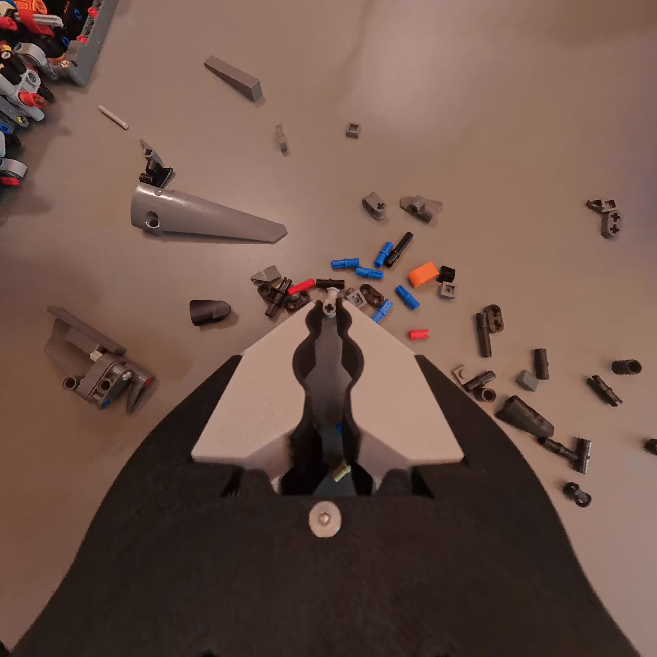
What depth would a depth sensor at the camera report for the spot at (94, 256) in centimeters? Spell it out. Seventeen centimetres
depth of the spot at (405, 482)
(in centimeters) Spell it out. Six centimetres
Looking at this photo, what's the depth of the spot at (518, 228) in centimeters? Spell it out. Sixteen centimetres
